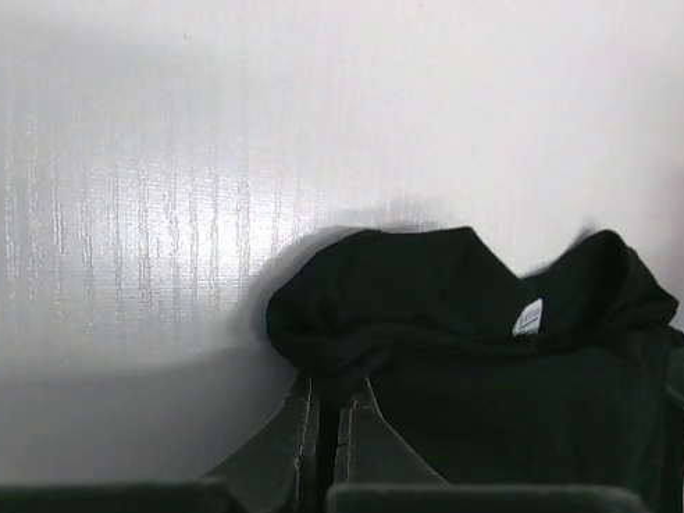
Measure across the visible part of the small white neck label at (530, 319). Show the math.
Physical span ≈ 1.5 cm
Opposite edges: (522, 336), (540, 299)
Span in pixels = √((540 - 522)² + (336 - 299)²) = 41 px
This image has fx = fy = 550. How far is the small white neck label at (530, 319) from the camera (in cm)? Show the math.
Distance = focal length · physical span / span in pixels = 550 · 1.5 / 41 = 20.1 cm
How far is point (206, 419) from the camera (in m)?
0.13
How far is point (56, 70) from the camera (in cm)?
9.7
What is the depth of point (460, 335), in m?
0.17
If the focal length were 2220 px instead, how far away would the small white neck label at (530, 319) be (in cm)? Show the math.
Distance = focal length · physical span / span in pixels = 2220 · 1.5 / 41 = 81.2 cm
